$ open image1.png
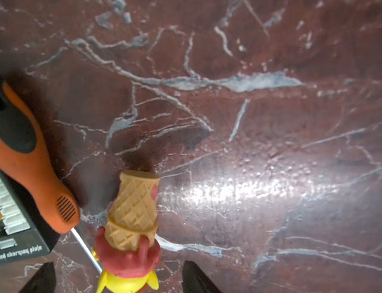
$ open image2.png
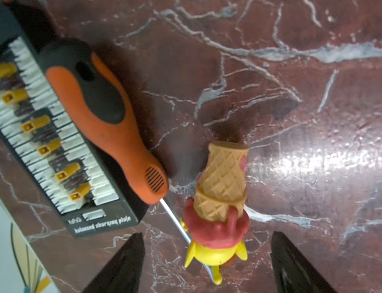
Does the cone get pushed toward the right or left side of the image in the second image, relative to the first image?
right
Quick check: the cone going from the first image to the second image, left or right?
right
